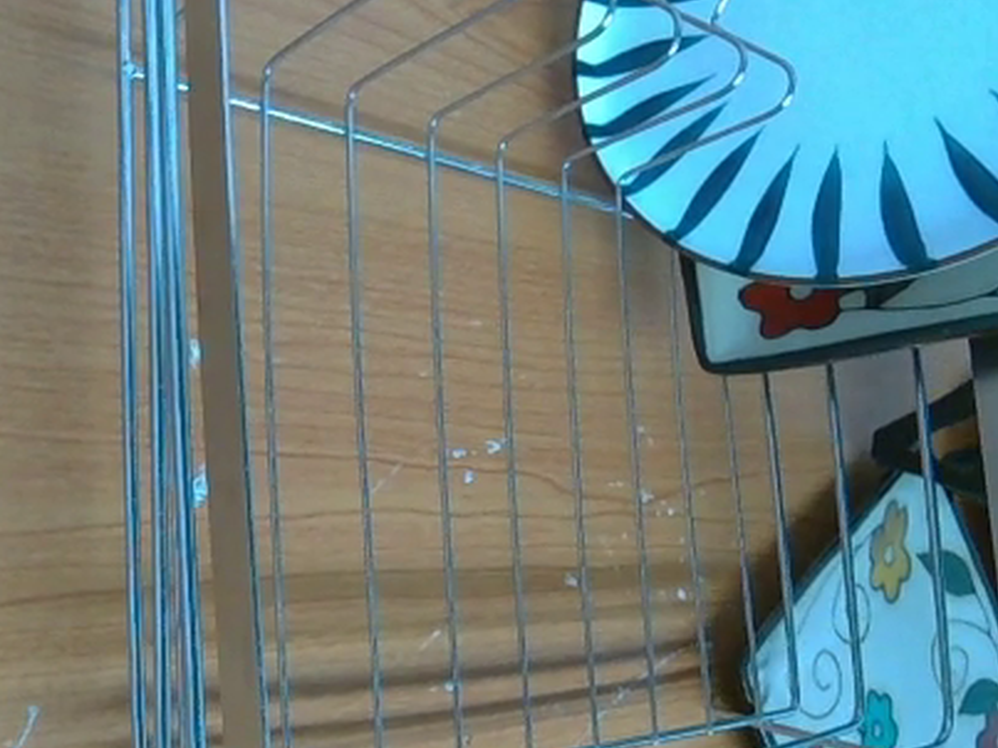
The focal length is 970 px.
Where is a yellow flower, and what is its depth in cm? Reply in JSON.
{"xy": [890, 558], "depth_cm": 46.1}
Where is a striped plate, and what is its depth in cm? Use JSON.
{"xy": [971, 55], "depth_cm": 30.6}
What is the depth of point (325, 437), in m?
0.305
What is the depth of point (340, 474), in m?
0.307
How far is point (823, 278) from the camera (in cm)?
31.8
